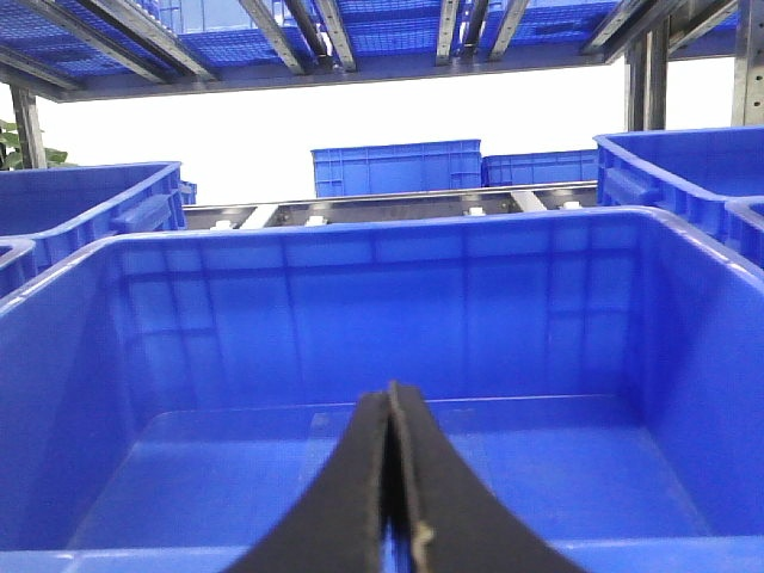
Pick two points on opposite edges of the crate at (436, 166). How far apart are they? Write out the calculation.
True size ≈ 42.7 cm
Edge pixels: (314, 174), (480, 163)
Apparent size = √((480 - 314)² + (174 - 163)²) = 166 px
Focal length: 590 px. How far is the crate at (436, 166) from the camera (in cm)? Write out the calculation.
Depth = focal length × true size / apparent size = 590 × 42.7 / 166 = 151.8 cm
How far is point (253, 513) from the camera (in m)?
0.401
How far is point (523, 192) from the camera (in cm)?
110.3
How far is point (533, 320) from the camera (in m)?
0.466
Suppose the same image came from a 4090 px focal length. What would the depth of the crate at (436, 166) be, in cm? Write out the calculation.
Depth = focal length × true size / apparent size = 4090 × 42.7 / 166 = 1052.1 cm
